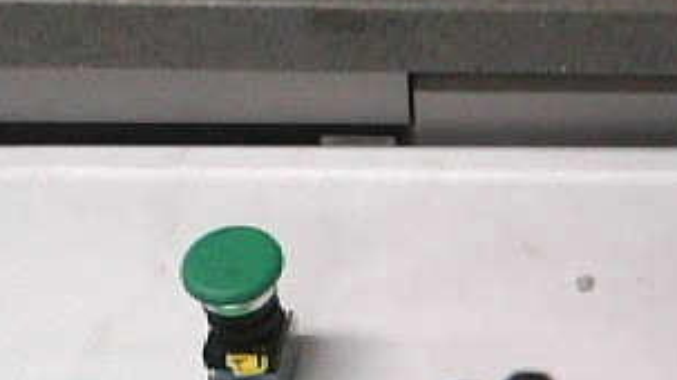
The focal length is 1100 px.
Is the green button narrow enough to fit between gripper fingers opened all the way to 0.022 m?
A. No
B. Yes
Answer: A.
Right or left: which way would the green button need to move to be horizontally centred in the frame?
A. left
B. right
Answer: B.
